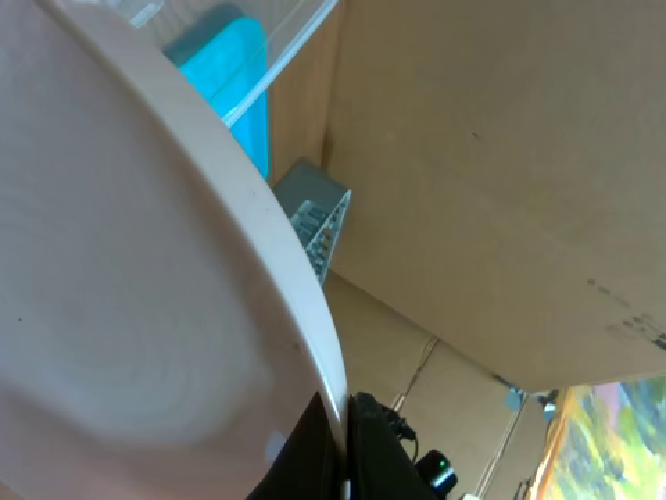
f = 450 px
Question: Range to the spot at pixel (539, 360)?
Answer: roughly 108.3 centimetres

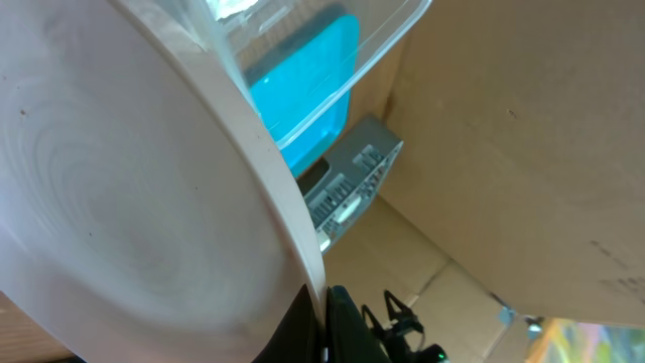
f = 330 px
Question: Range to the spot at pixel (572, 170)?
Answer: roughly 56.7 centimetres

